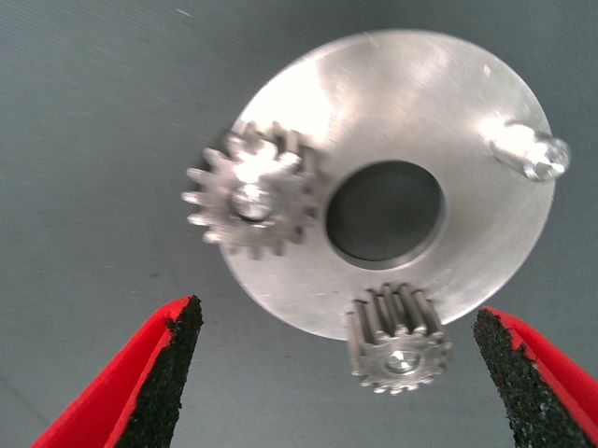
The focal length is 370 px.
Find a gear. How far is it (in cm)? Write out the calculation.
Location: (399, 344)
Edge pixels: (370, 295), (417, 387)
Span in the image = sqrt((417 - 370)**2 + (387 - 295)**2) = 103 px
True span ~ 4.3 cm
Distance = focal length * true span / span in the image = 370 * 4.3 / 103 = 15.4 cm
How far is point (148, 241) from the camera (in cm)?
15.4
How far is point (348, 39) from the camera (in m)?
0.12
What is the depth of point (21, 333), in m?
0.18
